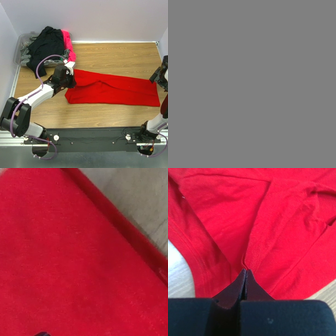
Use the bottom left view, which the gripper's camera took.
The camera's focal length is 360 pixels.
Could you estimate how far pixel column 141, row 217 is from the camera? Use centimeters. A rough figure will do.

19 cm

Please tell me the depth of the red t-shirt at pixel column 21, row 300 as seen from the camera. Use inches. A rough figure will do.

8 in

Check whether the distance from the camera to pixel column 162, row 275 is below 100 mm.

no

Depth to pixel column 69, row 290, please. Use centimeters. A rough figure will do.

21 cm

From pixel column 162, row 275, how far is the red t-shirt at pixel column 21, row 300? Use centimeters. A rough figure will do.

8 cm

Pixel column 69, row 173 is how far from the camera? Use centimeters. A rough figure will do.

19 cm

